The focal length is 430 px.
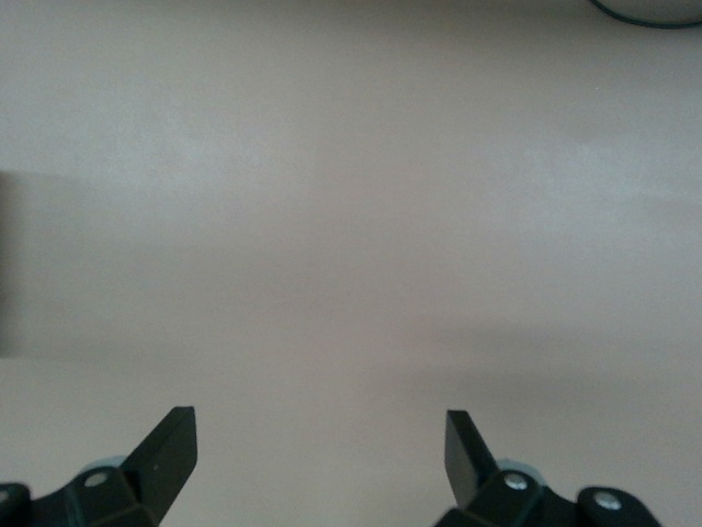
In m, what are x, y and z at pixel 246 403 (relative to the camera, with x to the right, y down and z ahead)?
(-0.150, 0.192, 0.589)

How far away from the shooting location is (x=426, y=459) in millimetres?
601

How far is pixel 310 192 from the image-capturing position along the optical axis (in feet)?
1.85

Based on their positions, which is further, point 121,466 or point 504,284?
point 504,284

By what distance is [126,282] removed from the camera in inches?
22.46

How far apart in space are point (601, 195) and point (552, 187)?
0.230 ft

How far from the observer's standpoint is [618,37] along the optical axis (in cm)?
55.5

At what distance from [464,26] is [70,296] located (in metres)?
0.64

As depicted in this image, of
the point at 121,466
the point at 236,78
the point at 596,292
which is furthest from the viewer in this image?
the point at 596,292

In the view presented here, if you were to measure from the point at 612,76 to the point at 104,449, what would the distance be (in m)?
0.86

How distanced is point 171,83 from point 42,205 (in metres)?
0.24

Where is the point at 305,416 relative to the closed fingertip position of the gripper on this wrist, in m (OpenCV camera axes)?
(-0.057, 0.152, 0.429)

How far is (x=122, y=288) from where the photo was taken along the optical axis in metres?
0.57

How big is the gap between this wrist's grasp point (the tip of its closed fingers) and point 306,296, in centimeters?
41.7

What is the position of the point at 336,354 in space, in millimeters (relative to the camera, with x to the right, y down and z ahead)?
(-24, 122, 585)

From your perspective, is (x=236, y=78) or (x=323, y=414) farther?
(x=323, y=414)

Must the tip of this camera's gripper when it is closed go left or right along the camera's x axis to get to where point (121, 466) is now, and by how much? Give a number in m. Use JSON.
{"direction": "left", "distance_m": 0.052}

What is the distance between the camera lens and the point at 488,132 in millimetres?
563

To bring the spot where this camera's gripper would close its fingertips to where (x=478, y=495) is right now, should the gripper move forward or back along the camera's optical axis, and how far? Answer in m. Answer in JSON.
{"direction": "back", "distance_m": 0.060}

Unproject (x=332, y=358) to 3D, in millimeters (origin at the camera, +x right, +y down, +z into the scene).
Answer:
(-29, 128, 586)

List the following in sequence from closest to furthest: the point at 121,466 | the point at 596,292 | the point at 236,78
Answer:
the point at 121,466
the point at 236,78
the point at 596,292

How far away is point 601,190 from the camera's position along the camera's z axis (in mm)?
573

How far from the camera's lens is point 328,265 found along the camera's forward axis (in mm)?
574

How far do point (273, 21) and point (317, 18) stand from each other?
0.186 ft

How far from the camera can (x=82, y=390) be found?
58.3 centimetres

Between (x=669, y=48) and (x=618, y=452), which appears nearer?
(x=669, y=48)

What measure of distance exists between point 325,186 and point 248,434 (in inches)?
14.19
